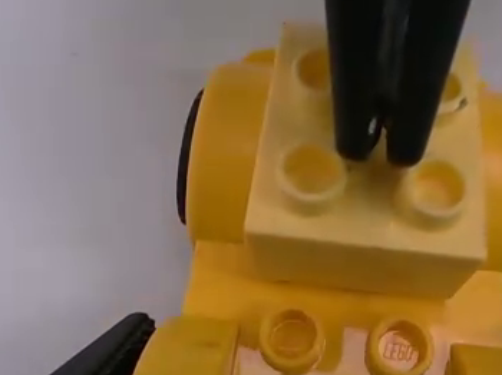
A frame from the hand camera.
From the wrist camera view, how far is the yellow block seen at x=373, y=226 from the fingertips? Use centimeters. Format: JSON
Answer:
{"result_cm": 3.0}
